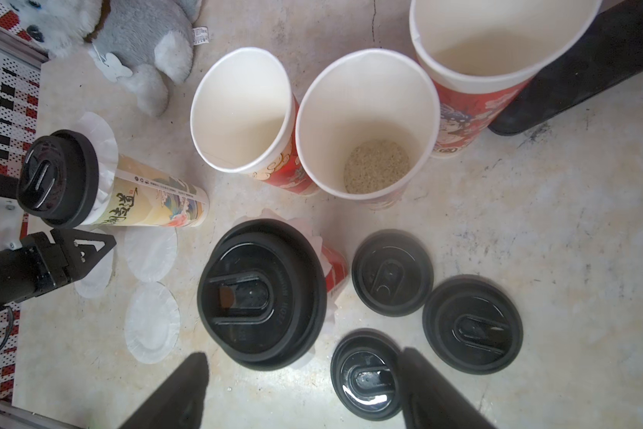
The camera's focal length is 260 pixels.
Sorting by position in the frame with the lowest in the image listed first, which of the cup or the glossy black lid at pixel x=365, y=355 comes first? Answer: the glossy black lid
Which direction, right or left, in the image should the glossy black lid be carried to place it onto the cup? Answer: left
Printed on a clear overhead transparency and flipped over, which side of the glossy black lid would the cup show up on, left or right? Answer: right
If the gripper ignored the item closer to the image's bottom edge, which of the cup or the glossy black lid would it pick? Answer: the cup
